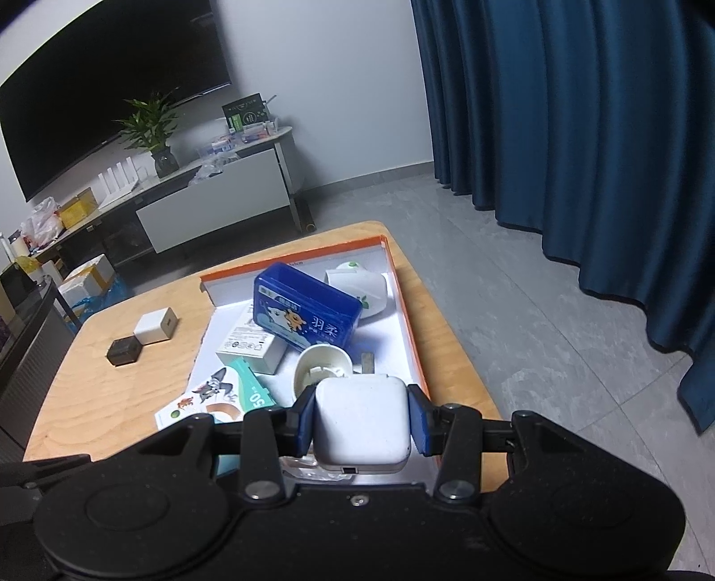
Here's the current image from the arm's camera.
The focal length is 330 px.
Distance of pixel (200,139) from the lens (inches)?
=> 50.8 in.
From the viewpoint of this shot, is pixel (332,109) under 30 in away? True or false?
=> False.
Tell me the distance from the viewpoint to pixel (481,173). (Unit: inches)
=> 45.6 in.
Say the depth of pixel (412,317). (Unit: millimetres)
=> 312 mm.
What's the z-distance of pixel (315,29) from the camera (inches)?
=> 42.4 in.
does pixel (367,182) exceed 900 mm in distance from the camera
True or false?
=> True.
